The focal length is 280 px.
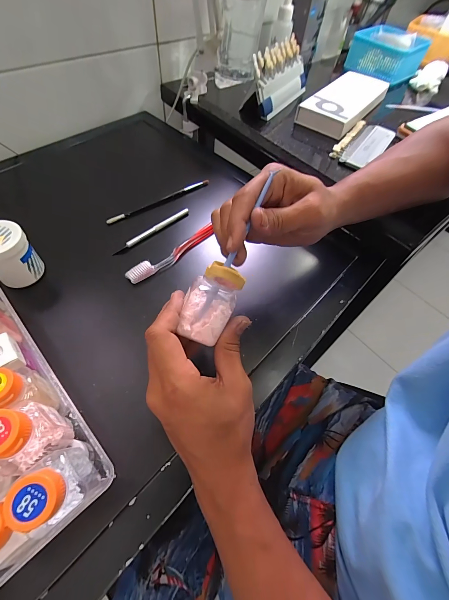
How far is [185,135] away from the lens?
0.589 metres

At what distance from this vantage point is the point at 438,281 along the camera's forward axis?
1107mm

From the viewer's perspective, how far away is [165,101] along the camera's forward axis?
0.599 meters

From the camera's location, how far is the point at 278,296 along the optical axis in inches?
21.01

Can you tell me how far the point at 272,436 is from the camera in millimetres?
417

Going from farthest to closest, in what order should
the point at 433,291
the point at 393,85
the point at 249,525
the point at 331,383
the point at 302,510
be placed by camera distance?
the point at 433,291, the point at 393,85, the point at 331,383, the point at 302,510, the point at 249,525

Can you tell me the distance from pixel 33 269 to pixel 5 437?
0.757 ft

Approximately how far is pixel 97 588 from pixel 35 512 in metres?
0.108

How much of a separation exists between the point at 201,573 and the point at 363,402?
1.060 feet

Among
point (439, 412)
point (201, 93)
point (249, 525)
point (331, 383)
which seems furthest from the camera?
point (201, 93)

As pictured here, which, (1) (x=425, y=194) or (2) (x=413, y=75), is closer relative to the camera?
(1) (x=425, y=194)

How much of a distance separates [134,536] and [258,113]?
59.2 cm

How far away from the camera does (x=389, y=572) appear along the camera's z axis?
0.731ft

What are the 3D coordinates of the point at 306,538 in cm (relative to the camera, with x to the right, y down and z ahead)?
(9.1, 26.3, 31.2)

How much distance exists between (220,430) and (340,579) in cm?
20.5

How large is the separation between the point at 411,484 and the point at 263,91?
57.1 centimetres

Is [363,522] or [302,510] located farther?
[302,510]

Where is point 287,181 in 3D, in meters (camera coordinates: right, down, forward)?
(0.059, -0.109, 0.258)

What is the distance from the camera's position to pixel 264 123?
490 mm

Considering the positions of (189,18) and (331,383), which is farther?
(189,18)

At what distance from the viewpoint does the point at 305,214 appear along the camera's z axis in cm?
25.3

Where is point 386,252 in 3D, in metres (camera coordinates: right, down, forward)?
(0.277, -0.081, 0.477)

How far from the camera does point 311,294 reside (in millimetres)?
531
